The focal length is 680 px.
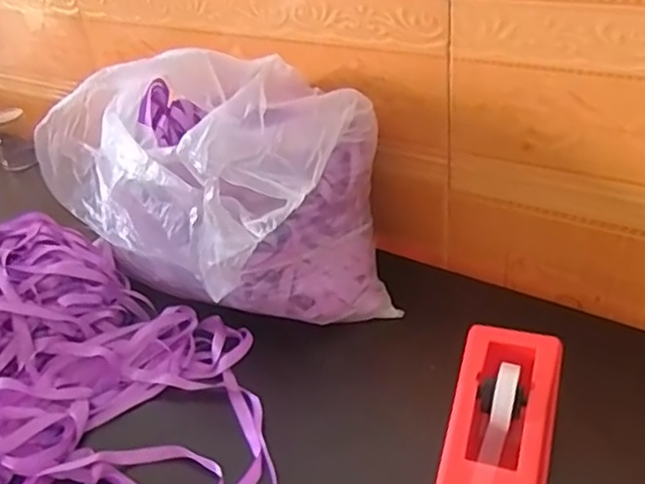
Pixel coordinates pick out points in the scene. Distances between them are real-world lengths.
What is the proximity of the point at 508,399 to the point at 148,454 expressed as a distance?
0.834ft

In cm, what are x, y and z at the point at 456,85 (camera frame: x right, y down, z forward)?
(10.7, -12.6, 55.4)

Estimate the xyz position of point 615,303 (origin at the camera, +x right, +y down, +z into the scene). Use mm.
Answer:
(245, 52, 588)

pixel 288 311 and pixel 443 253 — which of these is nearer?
pixel 288 311

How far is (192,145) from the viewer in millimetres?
477

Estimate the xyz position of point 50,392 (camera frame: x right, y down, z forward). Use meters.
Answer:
(-0.218, 0.121, 0.531)

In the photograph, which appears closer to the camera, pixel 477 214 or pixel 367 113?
pixel 367 113

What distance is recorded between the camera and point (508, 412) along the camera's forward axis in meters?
0.41

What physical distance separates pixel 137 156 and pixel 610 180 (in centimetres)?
36.5

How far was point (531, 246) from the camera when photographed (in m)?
0.60

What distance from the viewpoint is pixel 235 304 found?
57.0 cm

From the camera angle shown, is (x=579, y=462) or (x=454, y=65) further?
(x=454, y=65)

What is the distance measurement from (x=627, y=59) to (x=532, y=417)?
0.25m

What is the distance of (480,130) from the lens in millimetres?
562

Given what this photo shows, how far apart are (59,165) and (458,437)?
0.40 m

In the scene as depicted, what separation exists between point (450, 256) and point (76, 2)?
1.695 feet

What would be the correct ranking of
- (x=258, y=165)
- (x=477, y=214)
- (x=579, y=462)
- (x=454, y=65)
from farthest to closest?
(x=477, y=214), (x=454, y=65), (x=258, y=165), (x=579, y=462)

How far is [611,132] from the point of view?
50.6 centimetres

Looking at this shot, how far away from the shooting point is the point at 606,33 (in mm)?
474

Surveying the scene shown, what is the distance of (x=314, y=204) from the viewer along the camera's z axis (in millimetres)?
549

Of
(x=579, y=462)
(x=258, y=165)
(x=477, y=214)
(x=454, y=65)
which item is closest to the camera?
(x=579, y=462)

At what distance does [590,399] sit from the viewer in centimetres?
47.7

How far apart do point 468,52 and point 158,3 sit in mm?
346
